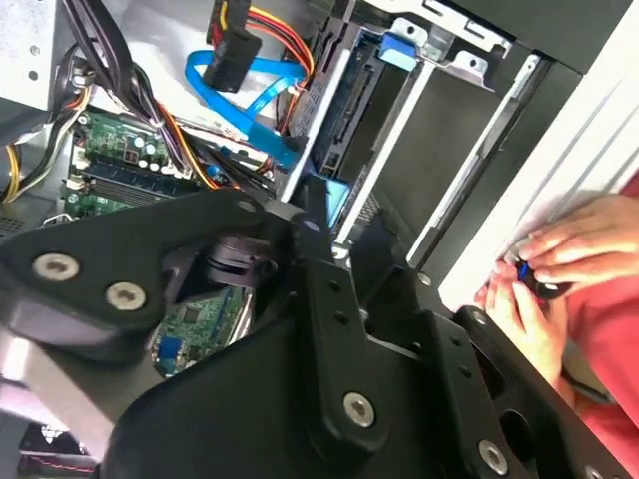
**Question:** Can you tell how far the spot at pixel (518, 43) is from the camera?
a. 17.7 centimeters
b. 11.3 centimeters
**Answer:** a

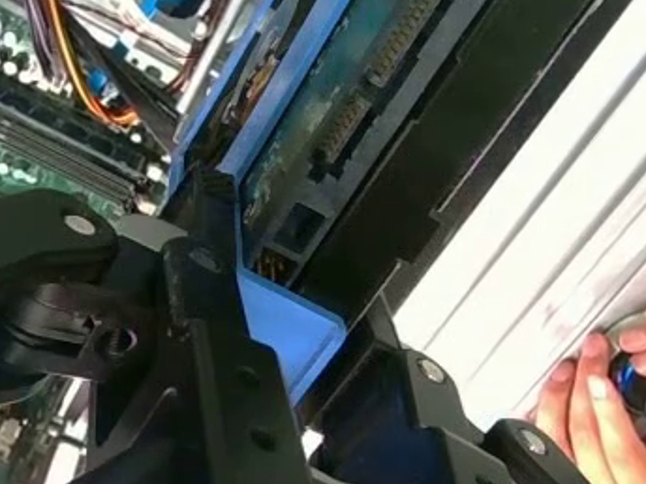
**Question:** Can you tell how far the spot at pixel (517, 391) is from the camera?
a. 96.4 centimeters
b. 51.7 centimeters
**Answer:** b

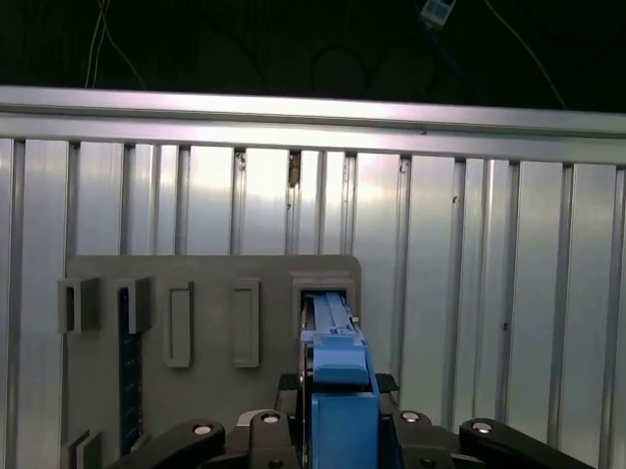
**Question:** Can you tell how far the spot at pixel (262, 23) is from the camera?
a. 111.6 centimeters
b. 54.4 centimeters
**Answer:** a

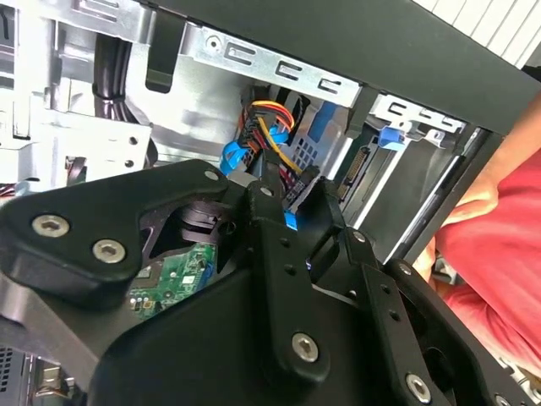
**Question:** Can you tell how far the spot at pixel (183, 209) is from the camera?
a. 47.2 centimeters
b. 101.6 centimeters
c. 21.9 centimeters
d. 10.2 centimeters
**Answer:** d

